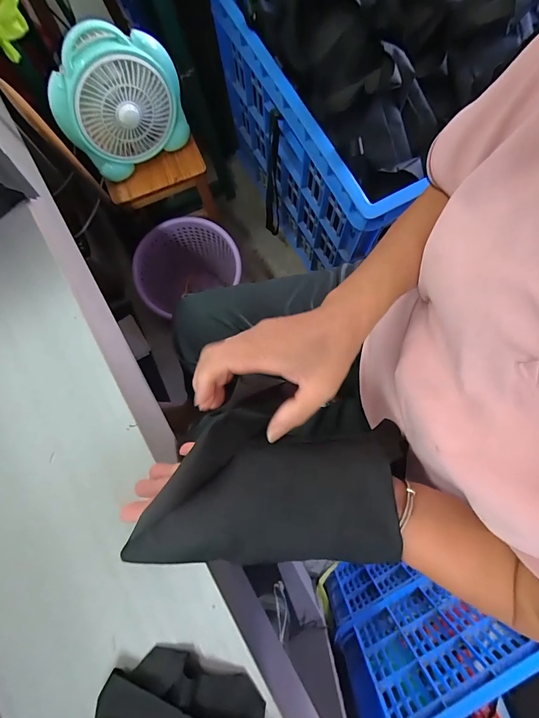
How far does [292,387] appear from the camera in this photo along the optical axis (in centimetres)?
30.0

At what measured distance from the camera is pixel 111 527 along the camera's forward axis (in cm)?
39.6

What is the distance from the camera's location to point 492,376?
0.829 ft

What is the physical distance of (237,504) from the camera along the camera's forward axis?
0.264 metres

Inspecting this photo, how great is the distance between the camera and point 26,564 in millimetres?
385

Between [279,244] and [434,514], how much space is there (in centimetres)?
105.5

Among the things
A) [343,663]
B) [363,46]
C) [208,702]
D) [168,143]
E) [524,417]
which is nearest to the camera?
[524,417]

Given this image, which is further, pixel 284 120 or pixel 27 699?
pixel 284 120

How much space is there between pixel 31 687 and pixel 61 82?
84.9cm

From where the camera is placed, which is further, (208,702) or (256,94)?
(256,94)

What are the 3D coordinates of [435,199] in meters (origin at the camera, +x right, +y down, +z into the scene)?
(0.158, -0.152, 0.344)

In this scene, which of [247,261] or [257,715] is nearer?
[257,715]

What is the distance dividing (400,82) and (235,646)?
83.1 cm

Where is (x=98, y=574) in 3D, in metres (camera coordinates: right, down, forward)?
(-0.183, 0.230, 0.385)

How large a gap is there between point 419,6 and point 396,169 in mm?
321

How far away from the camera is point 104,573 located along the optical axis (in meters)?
0.384

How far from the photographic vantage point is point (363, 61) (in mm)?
632

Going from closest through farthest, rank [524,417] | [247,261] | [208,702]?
1. [524,417]
2. [208,702]
3. [247,261]

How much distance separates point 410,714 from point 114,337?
0.680m

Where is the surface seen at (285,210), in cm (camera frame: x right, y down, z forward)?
(4.5, -42.1, 102.2)

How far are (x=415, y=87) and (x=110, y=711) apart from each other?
3.152 ft

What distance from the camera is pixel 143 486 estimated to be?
1.119 ft

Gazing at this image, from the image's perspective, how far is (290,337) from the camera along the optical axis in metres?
0.283
